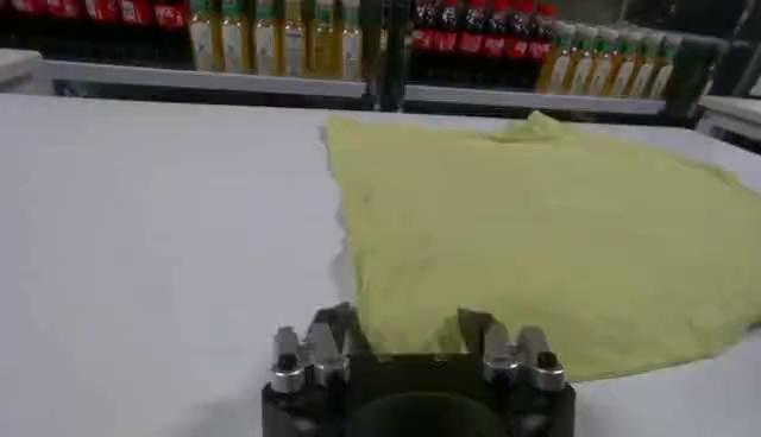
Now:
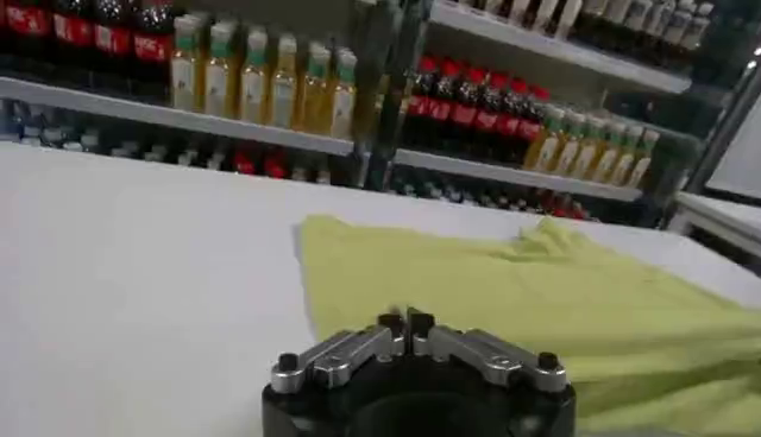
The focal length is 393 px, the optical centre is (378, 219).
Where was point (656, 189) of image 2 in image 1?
[681, 98]
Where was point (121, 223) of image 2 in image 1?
[171, 145]
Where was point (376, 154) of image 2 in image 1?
[387, 93]
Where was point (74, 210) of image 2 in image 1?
[135, 139]
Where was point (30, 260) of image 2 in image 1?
[113, 169]
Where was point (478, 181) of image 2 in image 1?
[490, 109]
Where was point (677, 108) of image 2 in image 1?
[702, 7]
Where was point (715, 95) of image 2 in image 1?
out of view
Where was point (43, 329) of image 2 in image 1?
[132, 204]
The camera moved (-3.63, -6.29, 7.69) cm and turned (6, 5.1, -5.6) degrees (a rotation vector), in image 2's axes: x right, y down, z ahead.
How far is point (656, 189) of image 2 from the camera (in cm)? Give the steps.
Match in image 1: (681, 98)
Lens distortion: small
With the camera's turn undone = (681, 98) rotated by (-6, -5.1, 5.6) degrees = (630, 173)
Disparity in x = 630 - 656 = -26 px
Pixels from centre = 630 - 378 = 252 px
Depth = (focal length * move right - pixels from centre * move ahead) / disparity = (393 * (-3.63) - 252 * 7.69) / (-26) = (-1426.59 - 1937.88) / (-26) = -3364.47 / (-26) = 129.4 cm
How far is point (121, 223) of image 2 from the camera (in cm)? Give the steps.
Match in image 1: (171, 145)
Lens distortion: small
With the camera's turn undone = (171, 145) rotated by (-6, -5.1, 5.6) degrees = (135, 162)
Disparity in y = 162 - 223 = -61 px
Pixels from centre = 162 - 219 = -57 px
Depth = (focal length * move down - pixels from centre * move ahead) / disparity = (393 * (-6.29) - (-57) * 7.69) / (-61) = (-2471.97 - (-438.33)) / (-61) = -2033.64 / (-61) = 33.3 cm
